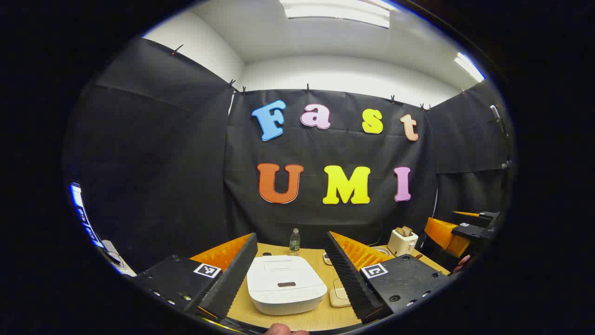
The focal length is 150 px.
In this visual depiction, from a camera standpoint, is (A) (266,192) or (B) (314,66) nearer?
(A) (266,192)

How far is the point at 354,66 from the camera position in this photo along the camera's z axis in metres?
1.277

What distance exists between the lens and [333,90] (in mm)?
1087

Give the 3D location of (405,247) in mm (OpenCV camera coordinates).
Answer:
(639, 517, 575)

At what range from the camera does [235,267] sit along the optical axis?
0.252ft

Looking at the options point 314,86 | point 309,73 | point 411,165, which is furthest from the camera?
point 309,73

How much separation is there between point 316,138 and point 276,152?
314 mm

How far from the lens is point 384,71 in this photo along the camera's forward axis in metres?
1.163

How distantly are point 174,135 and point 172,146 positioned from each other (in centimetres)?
7.5

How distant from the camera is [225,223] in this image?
0.952 metres

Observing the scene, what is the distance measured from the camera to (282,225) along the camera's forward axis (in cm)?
98.4

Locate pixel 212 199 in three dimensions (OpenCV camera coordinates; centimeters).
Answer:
(-57.6, 23.2, 88.3)

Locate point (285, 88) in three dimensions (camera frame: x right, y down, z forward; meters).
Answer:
(-0.103, -0.828, 1.145)

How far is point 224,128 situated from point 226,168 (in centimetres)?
35.3

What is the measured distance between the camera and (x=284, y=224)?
0.985 metres

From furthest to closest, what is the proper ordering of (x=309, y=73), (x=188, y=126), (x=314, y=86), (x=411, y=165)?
(x=309, y=73) > (x=314, y=86) > (x=411, y=165) > (x=188, y=126)

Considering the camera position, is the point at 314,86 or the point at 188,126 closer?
the point at 188,126

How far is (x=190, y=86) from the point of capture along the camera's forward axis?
0.635 metres

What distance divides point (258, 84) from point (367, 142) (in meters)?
1.548

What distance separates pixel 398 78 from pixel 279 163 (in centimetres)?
180.7

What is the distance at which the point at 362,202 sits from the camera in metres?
0.984

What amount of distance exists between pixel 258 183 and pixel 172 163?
2.056 ft

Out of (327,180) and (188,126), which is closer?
(188,126)
